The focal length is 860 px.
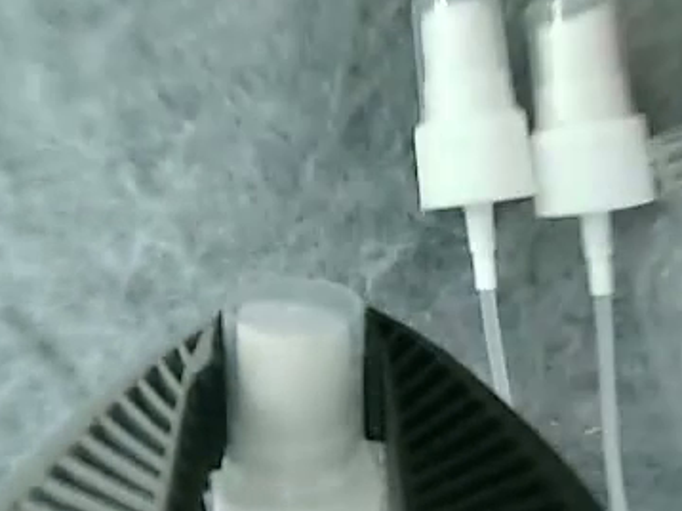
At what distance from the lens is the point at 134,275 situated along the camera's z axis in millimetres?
180

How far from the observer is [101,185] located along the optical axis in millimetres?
177

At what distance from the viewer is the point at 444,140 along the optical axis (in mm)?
157

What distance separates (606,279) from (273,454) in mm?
76

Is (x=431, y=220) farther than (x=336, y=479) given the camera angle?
Yes

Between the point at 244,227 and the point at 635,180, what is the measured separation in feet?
0.252

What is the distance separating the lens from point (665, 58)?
0.168m

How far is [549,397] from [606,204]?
45mm

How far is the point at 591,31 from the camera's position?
0.156 metres

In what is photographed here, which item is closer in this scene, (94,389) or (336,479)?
(336,479)

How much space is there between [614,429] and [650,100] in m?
0.068

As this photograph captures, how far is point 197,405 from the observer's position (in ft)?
0.375

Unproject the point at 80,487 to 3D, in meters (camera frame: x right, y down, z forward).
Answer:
(-0.029, 0.026, 0.096)

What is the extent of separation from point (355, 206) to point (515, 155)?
0.036 metres

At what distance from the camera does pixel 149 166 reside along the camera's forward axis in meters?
0.176

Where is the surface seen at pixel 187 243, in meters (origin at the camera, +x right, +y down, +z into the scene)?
(-0.032, -0.003, 0.178)

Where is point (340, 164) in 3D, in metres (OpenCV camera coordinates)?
(0.000, -0.018, 0.174)

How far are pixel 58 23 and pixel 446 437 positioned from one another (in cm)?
11.9

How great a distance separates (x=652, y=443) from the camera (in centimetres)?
17.9

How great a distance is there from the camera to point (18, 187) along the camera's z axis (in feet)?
0.585
